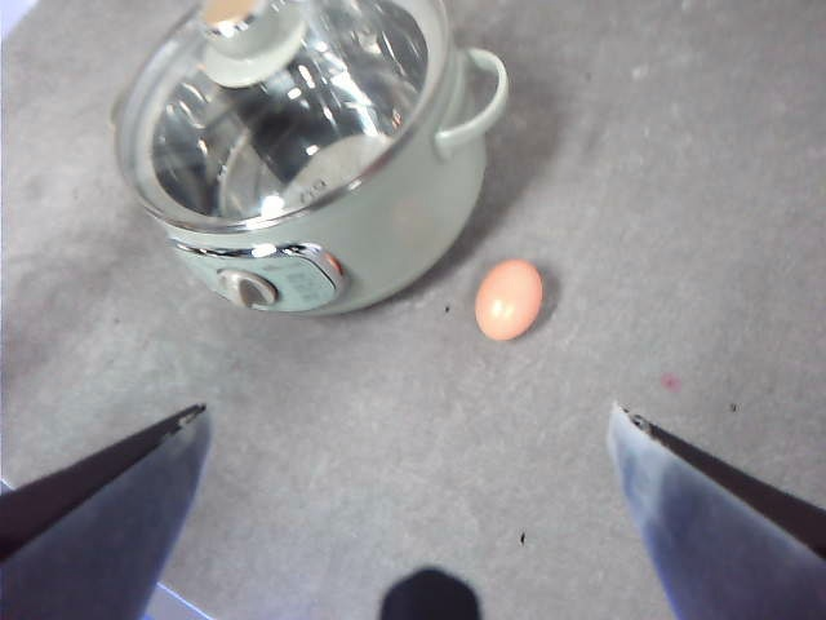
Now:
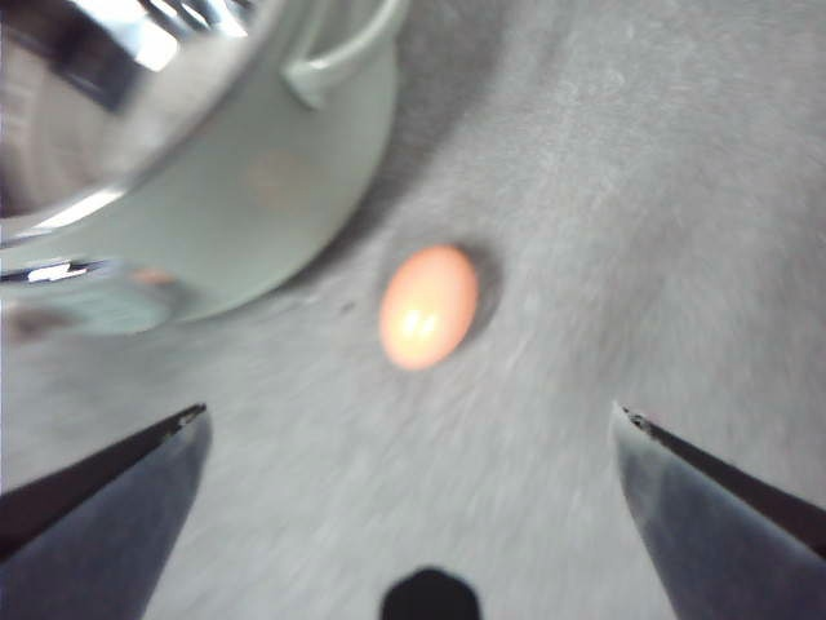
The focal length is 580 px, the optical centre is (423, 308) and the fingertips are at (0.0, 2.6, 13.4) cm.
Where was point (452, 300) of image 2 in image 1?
[526, 292]
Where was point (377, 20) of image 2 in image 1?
[489, 110]
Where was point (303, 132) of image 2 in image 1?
[435, 178]
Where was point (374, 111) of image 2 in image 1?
[474, 173]
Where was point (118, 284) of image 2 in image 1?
[313, 265]
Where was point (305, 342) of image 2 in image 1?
[415, 333]
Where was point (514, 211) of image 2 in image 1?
[567, 244]
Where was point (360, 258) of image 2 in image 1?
[456, 277]
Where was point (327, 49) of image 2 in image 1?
[455, 126]
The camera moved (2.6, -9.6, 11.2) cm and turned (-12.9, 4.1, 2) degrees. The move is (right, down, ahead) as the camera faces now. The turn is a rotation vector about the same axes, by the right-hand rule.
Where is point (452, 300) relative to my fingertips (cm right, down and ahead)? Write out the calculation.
Same point in image 1: (526, 292)
Lens distortion: small
Corrected for the turn = (526, 292) rotated by (12.9, -4.1, -2) degrees = (483, 156)
Shift in y = 156 - 300 = -144 px
Pixels from centre = 156 - 308 = -152 px
Depth = (focal length · move down - pixels from centre · move ahead) / shift = (580 · (-9.6) - (-152) · 11.2) / (-144) = (-5568 - (-1702.4)) / (-144) = -3865.6 / (-144) = 26.8 cm
Right of the camera = (x - centre x) · depth / focal length = (452 - 423) · 26.8 / 580 = 1.3 cm
Down from the camera = (y - centre y) · depth / focal length = (300 - 308) · 26.8 / 580 = -0.4 cm
Offset = (right, down, depth) - fingertips = (1.3, -0.4, 26.8) - (0.0, 2.6, 13.4) = (1.3, -3.0, 13.4) cm
Would the fingertips close on that exact spot? no
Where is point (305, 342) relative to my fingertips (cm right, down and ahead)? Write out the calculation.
Same point in image 1: (415, 333)
Lens distortion: small
Corrected for the turn = (415, 333) rotated by (12.9, -4.1, -2) degrees = (371, 202)
Shift in y = 202 - 342 = -140 px
Pixels from centre = 202 - 308 = -106 px
Depth = (focal length · move down - pixels from centre · move ahead) / shift = (580 · (-9.6) - (-106) · 11.2) / (-140) = (-5568 - (-1187.2)) / (-140) = -4380.8 / (-140) = 31.3 cm
Right of the camera = (x - centre x) · depth / focal length = (305 - 423) · 31.3 / 580 = -6.4 cm
Down from the camera = (y - centre y) · depth / focal length = (342 - 308) · 31.3 / 580 = 1.8 cm
Offset = (right, down, depth) - fingertips = (-6.4, 1.8, 31.3) - (0.0, 2.6, 13.4) = (-6.4, -0.8, 17.9) cm
Would the fingertips close on that exact spot? no
